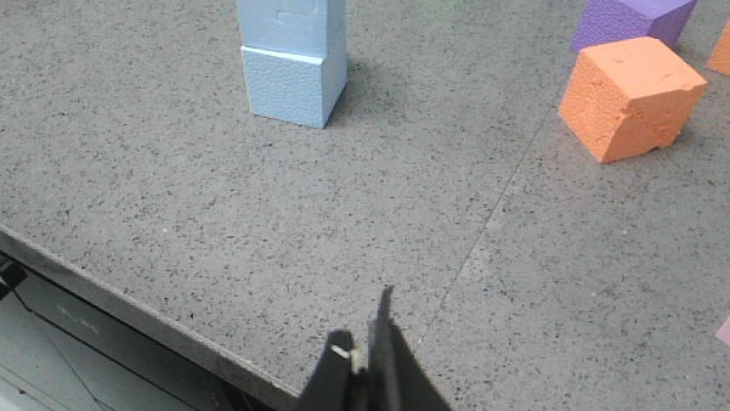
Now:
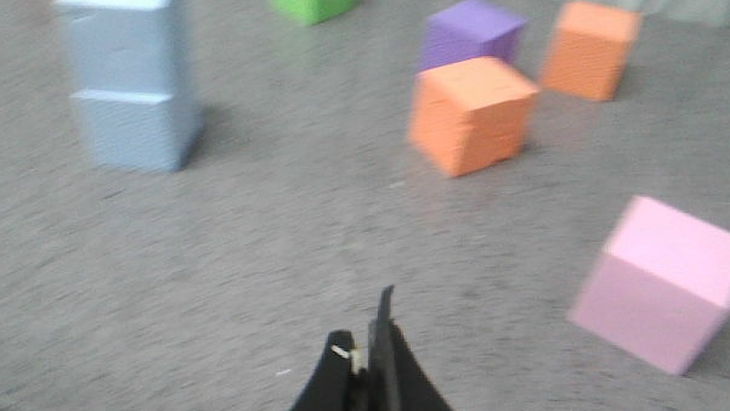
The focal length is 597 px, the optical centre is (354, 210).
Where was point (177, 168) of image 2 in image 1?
[325, 124]
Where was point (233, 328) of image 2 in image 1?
[375, 291]
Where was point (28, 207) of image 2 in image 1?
[195, 148]
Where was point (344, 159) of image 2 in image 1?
[487, 131]
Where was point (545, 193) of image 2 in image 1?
[699, 191]
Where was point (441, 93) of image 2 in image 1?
[599, 74]
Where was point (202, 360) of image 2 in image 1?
[347, 317]
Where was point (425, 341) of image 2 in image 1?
[559, 330]
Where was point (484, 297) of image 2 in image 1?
[623, 294]
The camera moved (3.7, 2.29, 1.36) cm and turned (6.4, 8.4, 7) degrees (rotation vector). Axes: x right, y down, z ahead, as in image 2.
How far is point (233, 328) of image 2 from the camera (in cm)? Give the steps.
In image 1: (375, 291)
Lens distortion: small
Corrected for the turn = (375, 291) rotated by (-6.4, -8.4, -7) degrees = (301, 363)
Parallax in x = 301 − 233 = 68 px
Pixels from centre = 301 − 354 = -53 px
Depth = (focal length × move right − pixels from centre × move ahead) / parallax = (597 × 3.7 − (-53) × 1.36) / 68 = (2208.9 − (-72.08)) / 68 = 2280.98 / 68 = 33.5 cm
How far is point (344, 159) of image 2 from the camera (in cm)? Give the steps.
In image 1: (487, 131)
Lens distortion: small
Corrected for the turn = (487, 131) rotated by (-6.4, -8.4, -7) degrees = (391, 189)
Parallax in x = 391 − 344 = 47 px
Pixels from centre = 391 − 354 = 37 px
Depth = (focal length × move right − pixels from centre × move ahead) / parallax = (597 × 3.7 − 37 × 1.36) / 47 = (2208.9 − 50.32) / 47 = 2158.58 / 47 = 45.9 cm
